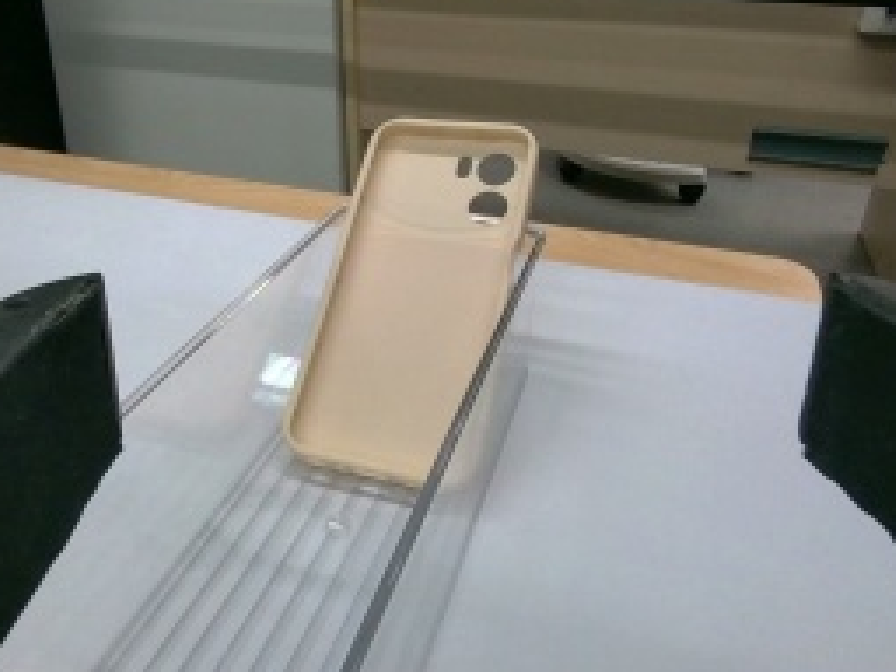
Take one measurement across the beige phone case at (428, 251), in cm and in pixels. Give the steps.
Actual size: about 16.7 cm
Endpoints: (361, 470), (469, 122)
Apparent size = sqrt((469 - 361)^2 + (470 - 122)^2) = 364 px
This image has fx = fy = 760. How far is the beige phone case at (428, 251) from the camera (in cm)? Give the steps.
Depth = focal length * actual size / apparent size = 760 * 16.7 / 364 = 34.9 cm
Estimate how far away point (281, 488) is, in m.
0.295
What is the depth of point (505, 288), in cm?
31.8
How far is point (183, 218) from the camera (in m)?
0.527
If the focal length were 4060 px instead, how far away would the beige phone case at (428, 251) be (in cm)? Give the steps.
Depth = focal length * actual size / apparent size = 4060 * 16.7 / 364 = 186.3 cm
